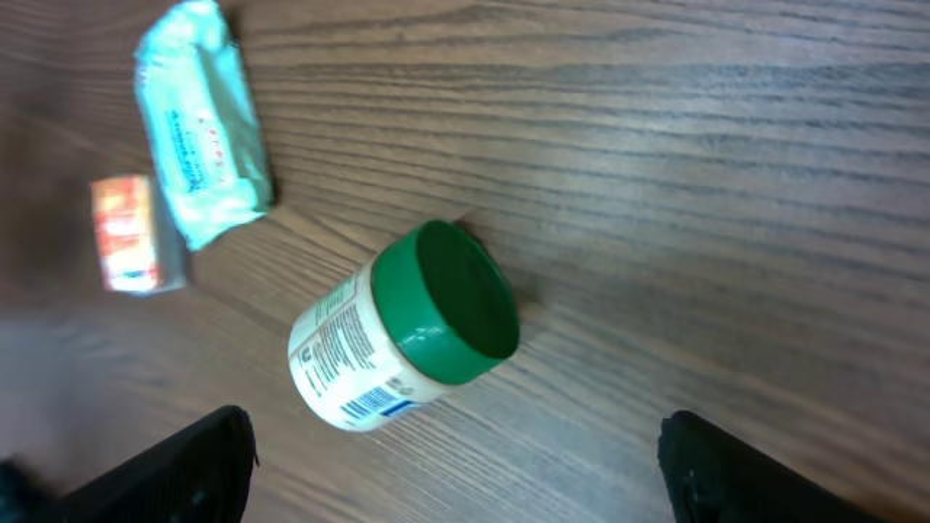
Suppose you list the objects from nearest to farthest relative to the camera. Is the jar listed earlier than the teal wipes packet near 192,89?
yes
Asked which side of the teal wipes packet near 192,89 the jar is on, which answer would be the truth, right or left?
right
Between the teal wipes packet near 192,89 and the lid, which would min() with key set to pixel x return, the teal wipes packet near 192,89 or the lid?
the teal wipes packet
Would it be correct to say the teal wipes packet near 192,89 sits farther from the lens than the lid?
yes
